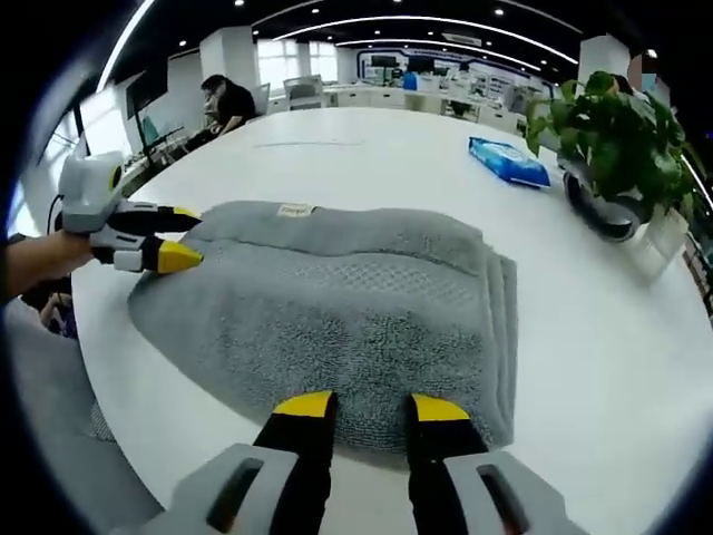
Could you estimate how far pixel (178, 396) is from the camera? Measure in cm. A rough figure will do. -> 11 cm
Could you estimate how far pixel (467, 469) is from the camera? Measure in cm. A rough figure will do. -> 5 cm
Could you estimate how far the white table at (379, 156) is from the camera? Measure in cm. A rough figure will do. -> 36 cm
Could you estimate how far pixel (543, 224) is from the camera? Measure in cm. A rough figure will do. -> 24 cm
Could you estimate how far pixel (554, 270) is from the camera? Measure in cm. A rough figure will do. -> 19 cm
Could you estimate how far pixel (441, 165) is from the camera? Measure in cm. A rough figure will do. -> 34 cm
